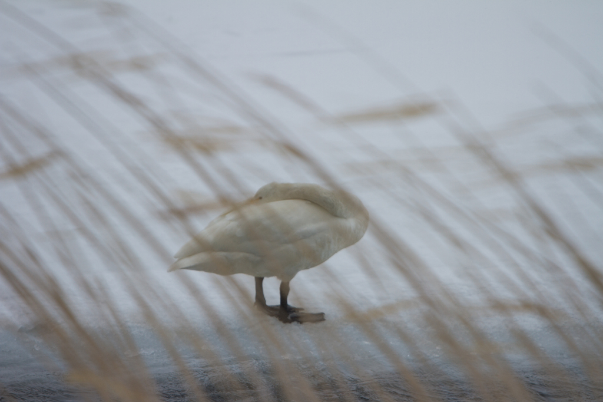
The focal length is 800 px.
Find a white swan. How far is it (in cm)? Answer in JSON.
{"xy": [277, 239], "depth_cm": 271.6}
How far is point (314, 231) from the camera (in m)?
2.858
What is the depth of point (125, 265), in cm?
167.0
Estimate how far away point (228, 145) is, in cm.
168.6
